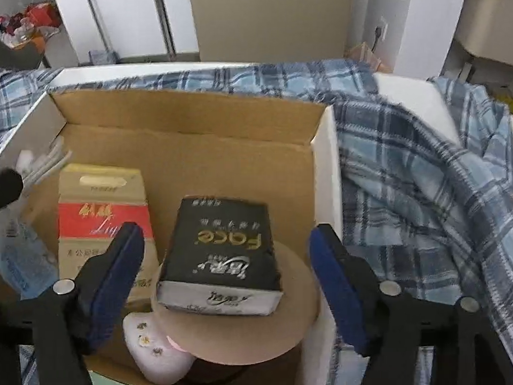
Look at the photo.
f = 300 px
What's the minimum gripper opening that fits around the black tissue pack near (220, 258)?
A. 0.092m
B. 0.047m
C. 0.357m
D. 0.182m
B. 0.047m
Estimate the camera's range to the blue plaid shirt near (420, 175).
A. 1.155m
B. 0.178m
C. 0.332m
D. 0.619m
B. 0.178m
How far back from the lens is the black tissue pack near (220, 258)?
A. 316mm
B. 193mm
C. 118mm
C. 118mm
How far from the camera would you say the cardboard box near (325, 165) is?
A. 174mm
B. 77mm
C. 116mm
A. 174mm
